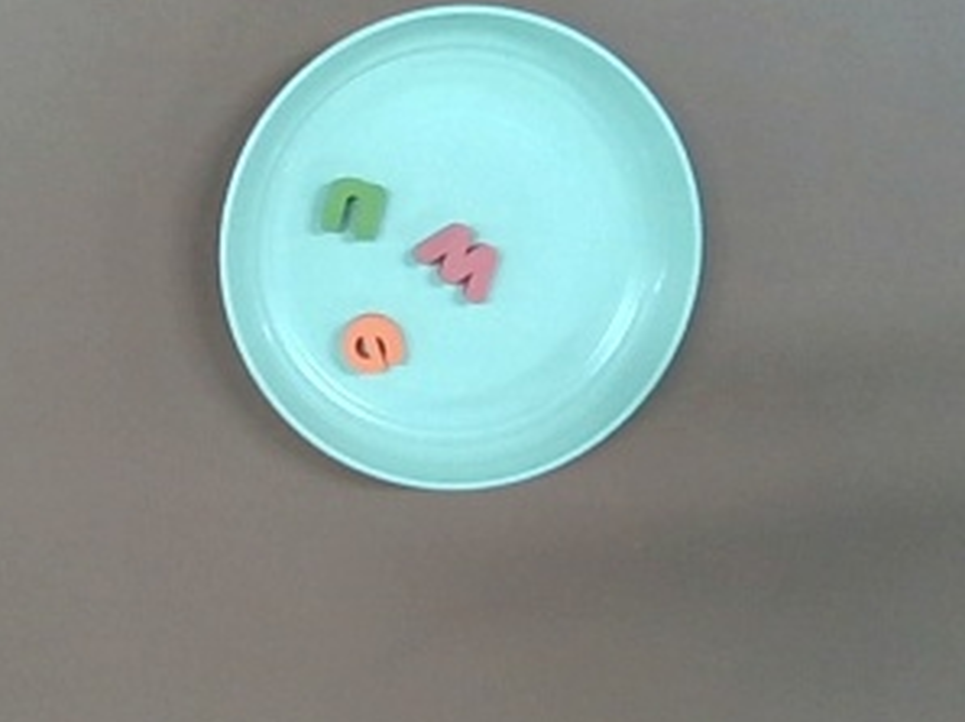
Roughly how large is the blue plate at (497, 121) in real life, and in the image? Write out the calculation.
Real size ≈ 19.7 cm
Opposite edges: (221, 247), (701, 247)
Size in pixels = 701 − 221 = 480 px
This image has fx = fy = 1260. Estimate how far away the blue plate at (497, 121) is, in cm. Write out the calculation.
Depth = focal length × real size / size in pixels = 1260 × 19.7 / 480 = 51.7 cm
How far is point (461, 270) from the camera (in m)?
0.53
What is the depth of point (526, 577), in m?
0.57
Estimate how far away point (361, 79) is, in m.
0.51
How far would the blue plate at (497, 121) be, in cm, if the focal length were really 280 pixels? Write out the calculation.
Depth = focal length × real size / size in pixels = 280 × 19.7 / 480 = 11.5 cm
